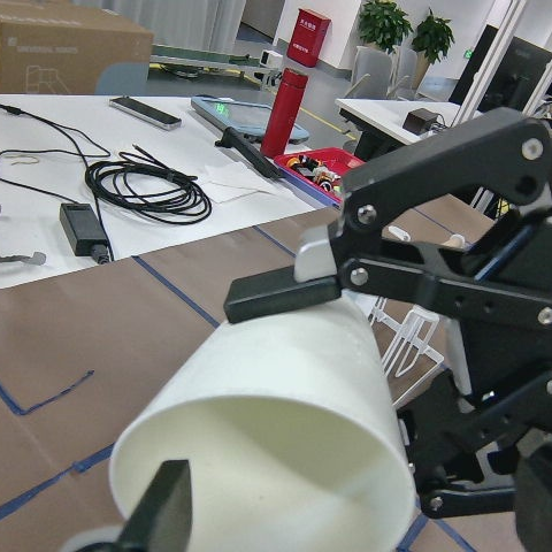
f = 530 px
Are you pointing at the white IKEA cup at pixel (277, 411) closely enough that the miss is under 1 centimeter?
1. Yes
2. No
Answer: 2
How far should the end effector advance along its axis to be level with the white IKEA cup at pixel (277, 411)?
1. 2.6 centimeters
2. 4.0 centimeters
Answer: 1
